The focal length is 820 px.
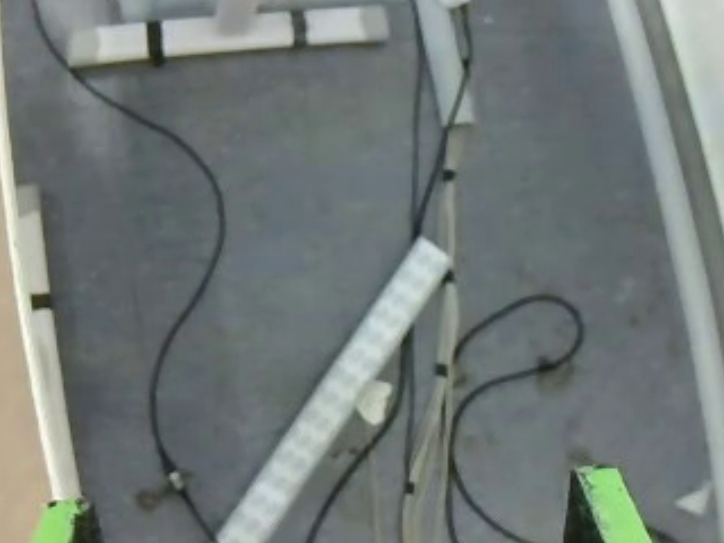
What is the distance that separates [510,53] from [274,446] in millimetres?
764

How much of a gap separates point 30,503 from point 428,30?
1196 millimetres

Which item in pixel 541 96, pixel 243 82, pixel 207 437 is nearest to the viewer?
pixel 207 437

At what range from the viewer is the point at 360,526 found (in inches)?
46.20

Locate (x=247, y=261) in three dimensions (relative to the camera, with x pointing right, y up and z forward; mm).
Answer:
(-170, 15, 1217)

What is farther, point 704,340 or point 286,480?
point 704,340

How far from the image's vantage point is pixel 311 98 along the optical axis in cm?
128.2

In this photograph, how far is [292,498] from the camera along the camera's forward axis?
1164 millimetres

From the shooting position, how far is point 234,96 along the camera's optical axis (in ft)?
4.122

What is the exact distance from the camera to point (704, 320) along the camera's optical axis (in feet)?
4.401

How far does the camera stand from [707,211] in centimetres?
134.4

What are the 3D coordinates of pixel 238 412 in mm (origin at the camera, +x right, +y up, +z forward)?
(-179, -205, 1175)

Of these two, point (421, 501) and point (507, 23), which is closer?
point (421, 501)

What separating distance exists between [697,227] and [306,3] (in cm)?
76.4

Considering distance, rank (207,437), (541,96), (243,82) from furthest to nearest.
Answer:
(541,96), (243,82), (207,437)

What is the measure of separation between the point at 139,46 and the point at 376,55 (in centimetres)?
38.3

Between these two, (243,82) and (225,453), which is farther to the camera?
(243,82)

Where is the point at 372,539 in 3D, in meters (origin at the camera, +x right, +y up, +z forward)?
(0.014, -0.395, 1.173)

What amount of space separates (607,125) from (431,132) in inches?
12.97

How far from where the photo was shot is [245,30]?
123.0 centimetres

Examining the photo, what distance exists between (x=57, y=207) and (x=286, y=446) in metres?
0.491

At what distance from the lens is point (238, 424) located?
1173mm

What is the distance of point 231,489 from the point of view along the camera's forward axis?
1.154 m
